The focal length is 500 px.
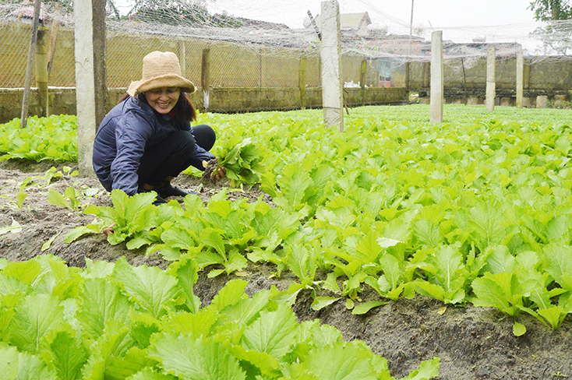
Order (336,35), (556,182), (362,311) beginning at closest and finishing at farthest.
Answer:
(362,311) → (556,182) → (336,35)

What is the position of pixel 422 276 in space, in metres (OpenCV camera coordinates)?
(0.54, 0.34, 1.97)

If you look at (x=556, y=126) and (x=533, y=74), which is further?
(x=533, y=74)

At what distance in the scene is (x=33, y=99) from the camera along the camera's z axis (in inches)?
392

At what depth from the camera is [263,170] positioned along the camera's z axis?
4023 mm

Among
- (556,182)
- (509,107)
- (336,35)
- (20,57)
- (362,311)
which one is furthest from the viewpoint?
(509,107)

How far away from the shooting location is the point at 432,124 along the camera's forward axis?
8.73 meters

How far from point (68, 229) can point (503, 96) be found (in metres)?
27.7

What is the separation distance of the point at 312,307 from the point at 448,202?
38.2 inches

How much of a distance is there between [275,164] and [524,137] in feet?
8.97

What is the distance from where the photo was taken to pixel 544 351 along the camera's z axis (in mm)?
1543

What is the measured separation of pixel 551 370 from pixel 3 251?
114 inches

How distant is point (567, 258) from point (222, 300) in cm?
119

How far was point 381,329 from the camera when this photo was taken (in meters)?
1.79

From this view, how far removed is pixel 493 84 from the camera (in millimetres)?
15648

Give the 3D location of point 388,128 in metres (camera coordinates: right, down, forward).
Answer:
(1.37, -0.83, 6.66)

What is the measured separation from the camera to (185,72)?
584 inches

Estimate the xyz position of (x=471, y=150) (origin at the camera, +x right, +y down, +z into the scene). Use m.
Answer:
(1.72, -0.36, 4.59)

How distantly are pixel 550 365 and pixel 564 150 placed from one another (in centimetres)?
317

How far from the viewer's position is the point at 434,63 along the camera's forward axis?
31.9 ft

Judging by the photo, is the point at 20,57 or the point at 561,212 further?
the point at 20,57

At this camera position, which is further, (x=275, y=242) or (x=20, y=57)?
(x=20, y=57)

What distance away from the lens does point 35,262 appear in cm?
155
